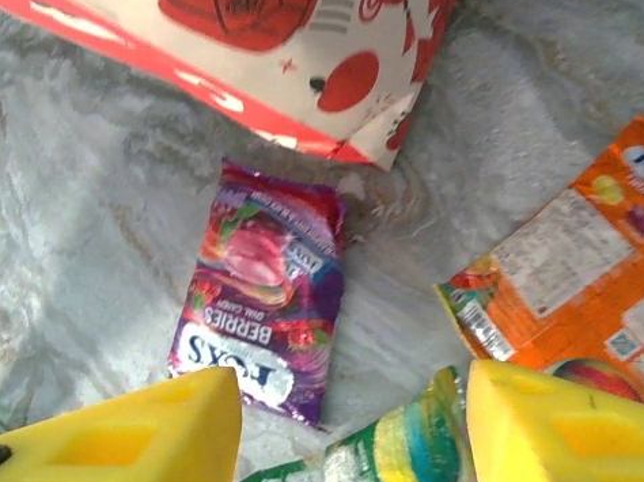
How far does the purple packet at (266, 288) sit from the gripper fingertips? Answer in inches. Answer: approx. 10.4 in
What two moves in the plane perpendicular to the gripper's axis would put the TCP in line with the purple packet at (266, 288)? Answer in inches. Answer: 2.1 in left, 5.4 in down
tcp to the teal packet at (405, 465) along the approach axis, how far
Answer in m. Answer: approx. 0.128 m
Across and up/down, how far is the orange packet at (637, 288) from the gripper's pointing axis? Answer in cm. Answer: 14.4 cm right, 8.6 cm down
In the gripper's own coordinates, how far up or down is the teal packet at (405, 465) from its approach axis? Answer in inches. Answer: 7.5 in down
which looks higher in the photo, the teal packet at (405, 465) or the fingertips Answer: the fingertips
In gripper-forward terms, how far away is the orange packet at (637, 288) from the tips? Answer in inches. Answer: approx. 5.8 in
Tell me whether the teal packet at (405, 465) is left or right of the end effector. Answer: right
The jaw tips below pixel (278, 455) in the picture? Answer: no
